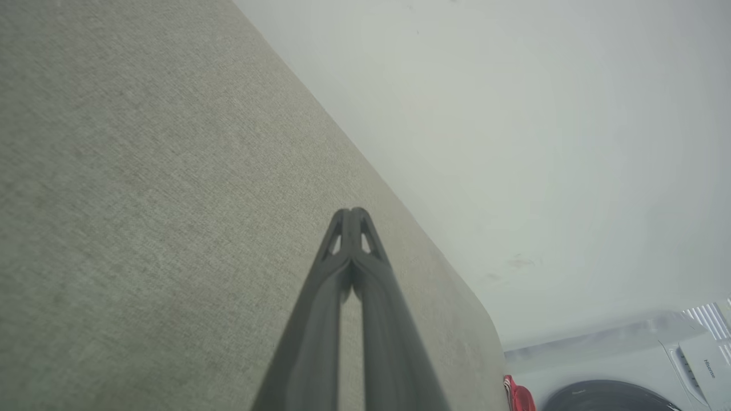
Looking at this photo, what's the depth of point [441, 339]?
Around 35.9 cm
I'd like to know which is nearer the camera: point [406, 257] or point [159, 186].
Point [159, 186]
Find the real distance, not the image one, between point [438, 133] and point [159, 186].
Around 57.3 cm
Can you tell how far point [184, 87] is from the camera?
Around 21.4 cm
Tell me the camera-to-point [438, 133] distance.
Around 63.8 cm
